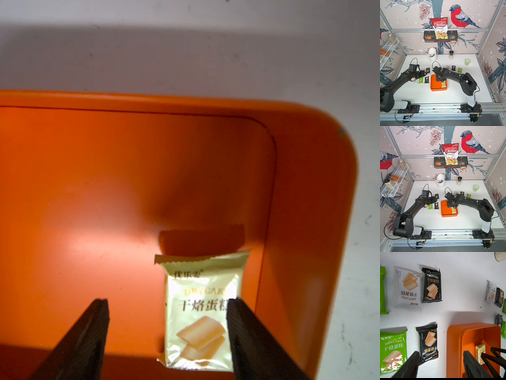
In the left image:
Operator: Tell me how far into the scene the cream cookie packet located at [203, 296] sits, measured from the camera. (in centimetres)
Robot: Looks like 12.3 cm.
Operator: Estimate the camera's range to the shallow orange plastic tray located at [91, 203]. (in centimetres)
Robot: 12.2 cm.
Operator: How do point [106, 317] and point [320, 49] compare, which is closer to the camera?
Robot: Closer: point [106, 317]
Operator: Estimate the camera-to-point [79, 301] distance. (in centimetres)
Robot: It's roughly 13.5 cm from the lens.
